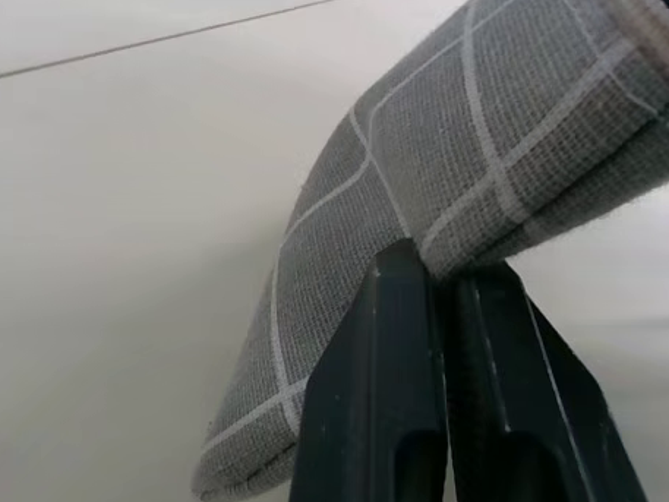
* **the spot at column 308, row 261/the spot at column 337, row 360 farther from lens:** the spot at column 308, row 261
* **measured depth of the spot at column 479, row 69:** 8.4 cm
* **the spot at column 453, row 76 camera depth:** 9.2 cm
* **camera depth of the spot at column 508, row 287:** 6.8 cm
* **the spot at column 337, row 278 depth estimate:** 10.6 cm
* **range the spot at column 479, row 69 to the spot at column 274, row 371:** 6.1 cm
